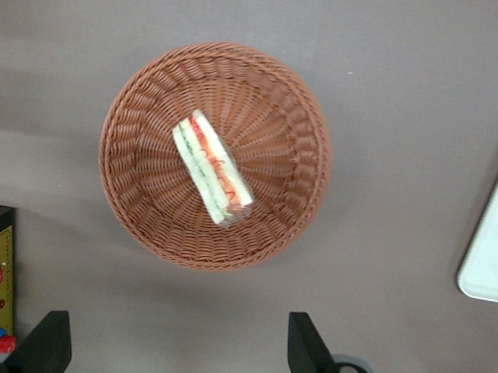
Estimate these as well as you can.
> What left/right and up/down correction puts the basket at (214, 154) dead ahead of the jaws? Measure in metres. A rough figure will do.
right: 0.02 metres, up: 0.06 metres
